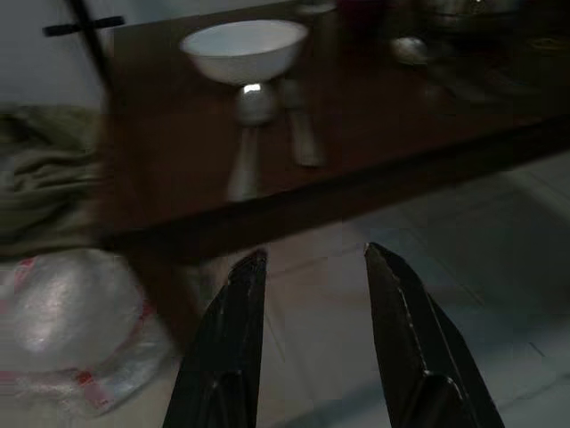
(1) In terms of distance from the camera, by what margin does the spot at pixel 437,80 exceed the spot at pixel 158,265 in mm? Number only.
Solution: 129
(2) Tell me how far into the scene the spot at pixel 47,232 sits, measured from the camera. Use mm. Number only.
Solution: 878
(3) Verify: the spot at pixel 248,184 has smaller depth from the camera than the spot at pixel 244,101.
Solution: Yes
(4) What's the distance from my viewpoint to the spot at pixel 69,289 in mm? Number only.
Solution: 774
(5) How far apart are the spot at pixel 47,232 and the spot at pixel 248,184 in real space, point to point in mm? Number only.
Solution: 807
